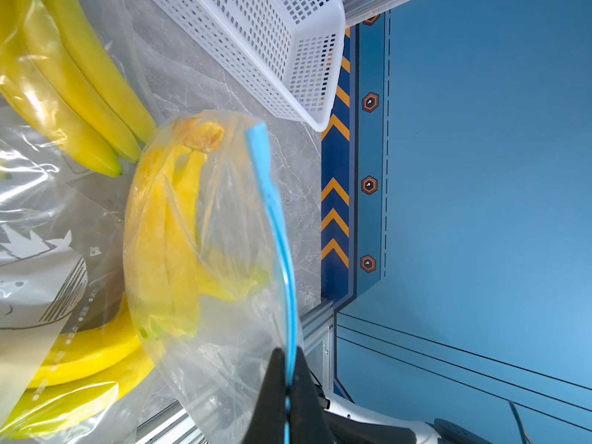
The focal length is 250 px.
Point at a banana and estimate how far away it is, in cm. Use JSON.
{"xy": [82, 42], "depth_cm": 23.8}
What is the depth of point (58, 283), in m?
0.22
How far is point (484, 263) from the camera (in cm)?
52.2
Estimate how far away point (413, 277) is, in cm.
61.0
